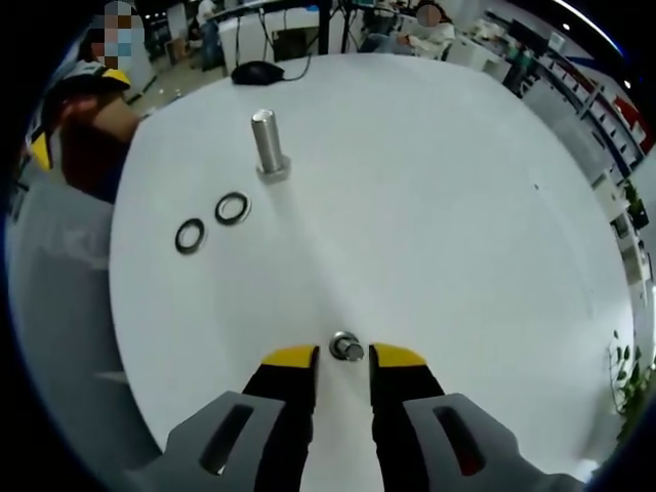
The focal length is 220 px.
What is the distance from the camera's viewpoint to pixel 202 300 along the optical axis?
0.482 feet

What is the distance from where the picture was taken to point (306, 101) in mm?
254

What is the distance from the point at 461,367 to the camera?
0.450 ft

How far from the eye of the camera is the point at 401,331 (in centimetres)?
14.8

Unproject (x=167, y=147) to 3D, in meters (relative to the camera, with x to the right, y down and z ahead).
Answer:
(-0.242, -0.148, 0.216)

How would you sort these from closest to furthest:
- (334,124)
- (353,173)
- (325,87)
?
(353,173), (334,124), (325,87)

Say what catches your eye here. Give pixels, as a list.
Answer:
- small upright bolt (346, 345)

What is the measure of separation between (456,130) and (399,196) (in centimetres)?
18.9

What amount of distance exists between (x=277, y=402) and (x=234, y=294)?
0.112m

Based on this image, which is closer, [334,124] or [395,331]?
[395,331]

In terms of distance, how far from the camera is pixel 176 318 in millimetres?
139

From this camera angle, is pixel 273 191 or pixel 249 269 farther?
pixel 273 191

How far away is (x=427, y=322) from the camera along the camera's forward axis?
5.97 inches

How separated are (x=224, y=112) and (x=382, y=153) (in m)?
0.239

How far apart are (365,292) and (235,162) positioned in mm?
186

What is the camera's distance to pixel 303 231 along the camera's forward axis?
175 mm

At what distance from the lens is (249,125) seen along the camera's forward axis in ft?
0.749

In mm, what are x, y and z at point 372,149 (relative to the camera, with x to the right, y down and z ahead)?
(40, -110, 218)
